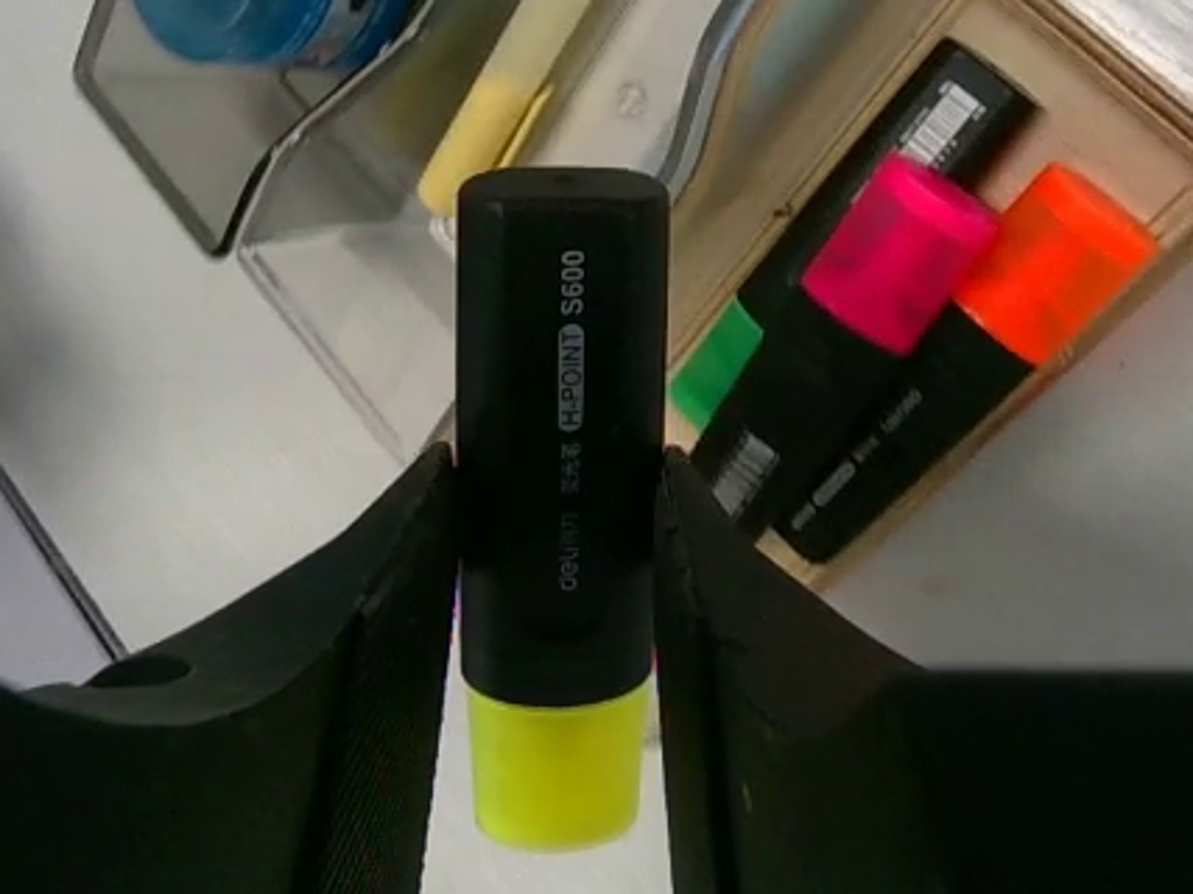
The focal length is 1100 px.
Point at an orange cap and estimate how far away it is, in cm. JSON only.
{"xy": [1068, 252], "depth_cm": 20.9}
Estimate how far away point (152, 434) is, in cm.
43.0
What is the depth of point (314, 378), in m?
0.368
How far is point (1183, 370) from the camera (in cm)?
21.7
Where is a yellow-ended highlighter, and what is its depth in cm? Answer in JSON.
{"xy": [484, 132], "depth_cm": 28.2}
